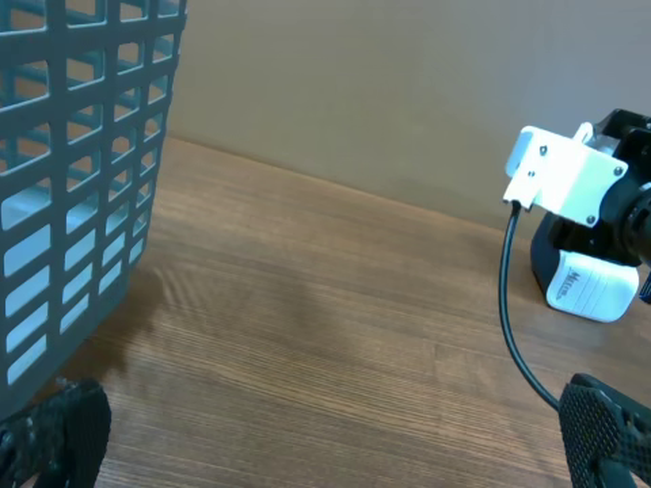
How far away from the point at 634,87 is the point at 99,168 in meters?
0.579

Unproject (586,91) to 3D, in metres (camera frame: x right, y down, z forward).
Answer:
(0.315, -0.184, 0.519)

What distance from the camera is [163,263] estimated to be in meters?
0.389

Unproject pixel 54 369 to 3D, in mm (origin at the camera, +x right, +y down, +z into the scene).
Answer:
(-155, 72, 256)

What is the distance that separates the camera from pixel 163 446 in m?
0.251

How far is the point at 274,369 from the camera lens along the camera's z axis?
0.316 metres

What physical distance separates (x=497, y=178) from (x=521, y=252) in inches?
4.14

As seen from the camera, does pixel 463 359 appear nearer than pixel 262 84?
Yes

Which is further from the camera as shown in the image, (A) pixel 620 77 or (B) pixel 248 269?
(A) pixel 620 77

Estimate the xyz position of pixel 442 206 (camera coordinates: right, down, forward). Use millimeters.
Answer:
(166, -53, 619)

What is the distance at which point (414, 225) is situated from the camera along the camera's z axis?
0.567 meters

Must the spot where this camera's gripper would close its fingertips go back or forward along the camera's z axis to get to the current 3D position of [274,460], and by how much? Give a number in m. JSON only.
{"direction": "forward", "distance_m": 0.163}

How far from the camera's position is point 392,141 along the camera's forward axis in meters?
0.585

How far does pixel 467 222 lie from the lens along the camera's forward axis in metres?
0.614

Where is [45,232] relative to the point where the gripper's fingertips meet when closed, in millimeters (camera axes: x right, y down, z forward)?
(-132, -39, 113)

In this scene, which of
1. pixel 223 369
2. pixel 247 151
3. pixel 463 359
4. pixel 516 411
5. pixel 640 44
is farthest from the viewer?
pixel 247 151

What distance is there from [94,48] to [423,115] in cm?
44.8

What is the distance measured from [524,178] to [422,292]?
0.163 meters

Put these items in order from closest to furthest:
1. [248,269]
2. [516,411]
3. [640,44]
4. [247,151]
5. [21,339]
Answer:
[21,339], [516,411], [248,269], [640,44], [247,151]

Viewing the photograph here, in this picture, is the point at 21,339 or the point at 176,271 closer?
the point at 21,339

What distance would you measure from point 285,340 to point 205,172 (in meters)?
0.295

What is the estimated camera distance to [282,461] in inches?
10.20

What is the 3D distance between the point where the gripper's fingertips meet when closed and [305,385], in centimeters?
22.5

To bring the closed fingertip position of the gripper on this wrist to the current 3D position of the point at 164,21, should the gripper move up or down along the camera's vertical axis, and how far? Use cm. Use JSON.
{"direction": "up", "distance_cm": 15.4}

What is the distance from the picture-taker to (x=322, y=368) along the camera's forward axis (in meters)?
0.327

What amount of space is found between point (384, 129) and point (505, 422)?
1.271ft

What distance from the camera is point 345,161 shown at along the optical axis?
2.001ft
